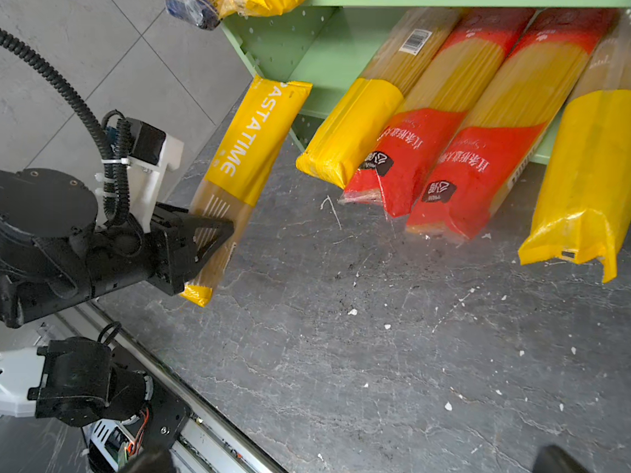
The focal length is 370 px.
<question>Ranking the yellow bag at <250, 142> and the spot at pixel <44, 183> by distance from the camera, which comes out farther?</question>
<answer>The yellow bag at <250, 142>.</answer>
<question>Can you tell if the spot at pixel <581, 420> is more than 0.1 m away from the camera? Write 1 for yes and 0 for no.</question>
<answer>1</answer>
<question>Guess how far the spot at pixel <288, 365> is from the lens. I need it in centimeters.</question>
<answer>49.2 cm.</answer>
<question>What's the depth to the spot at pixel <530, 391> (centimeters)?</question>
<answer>35.6 cm.</answer>
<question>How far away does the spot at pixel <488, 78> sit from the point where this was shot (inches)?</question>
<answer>15.0 in.</answer>
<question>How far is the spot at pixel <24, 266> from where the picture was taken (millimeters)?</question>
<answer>271 mm.</answer>
